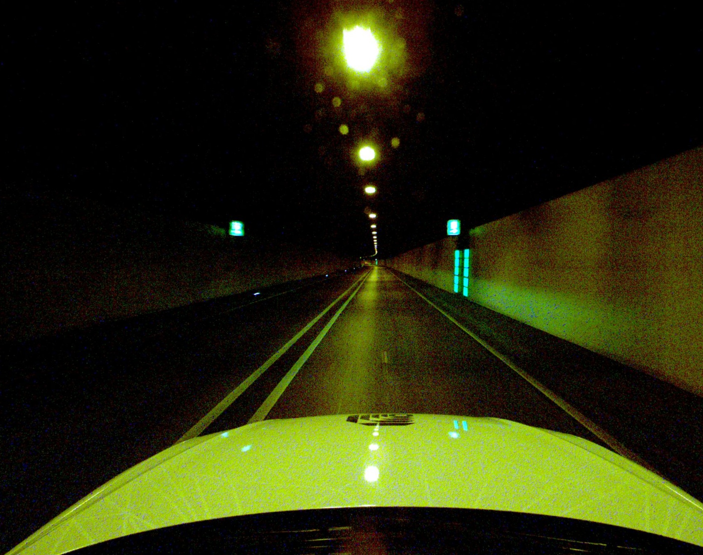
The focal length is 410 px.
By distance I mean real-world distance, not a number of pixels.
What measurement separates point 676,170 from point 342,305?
11312 millimetres

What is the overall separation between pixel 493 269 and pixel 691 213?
760 centimetres

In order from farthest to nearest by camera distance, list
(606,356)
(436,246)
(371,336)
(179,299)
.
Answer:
(436,246) → (179,299) → (371,336) → (606,356)

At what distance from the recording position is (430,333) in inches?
349

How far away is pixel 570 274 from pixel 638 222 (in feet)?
6.43

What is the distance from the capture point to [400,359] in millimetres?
6354

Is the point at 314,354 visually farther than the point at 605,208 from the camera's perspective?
Yes

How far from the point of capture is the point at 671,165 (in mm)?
4471

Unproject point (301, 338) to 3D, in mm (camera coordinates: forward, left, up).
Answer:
(8283, 986, -1190)

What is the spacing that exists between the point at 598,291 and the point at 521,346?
152cm

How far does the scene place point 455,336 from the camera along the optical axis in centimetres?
847

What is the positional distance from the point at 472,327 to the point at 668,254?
17.6 ft

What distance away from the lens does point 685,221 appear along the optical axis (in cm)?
426

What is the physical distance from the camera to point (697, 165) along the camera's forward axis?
161 inches

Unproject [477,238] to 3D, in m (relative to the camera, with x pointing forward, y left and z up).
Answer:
(13.57, -4.31, 1.30)

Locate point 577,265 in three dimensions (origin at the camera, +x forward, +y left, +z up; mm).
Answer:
(6663, -3823, 196)

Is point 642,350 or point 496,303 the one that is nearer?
point 642,350

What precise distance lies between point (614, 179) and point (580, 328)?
2.40 meters

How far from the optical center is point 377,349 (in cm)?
730

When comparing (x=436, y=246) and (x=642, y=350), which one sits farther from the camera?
(x=436, y=246)

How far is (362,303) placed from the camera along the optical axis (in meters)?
15.4

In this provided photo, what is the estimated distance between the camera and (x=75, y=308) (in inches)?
345

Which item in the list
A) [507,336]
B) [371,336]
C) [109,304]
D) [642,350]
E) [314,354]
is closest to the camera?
[642,350]
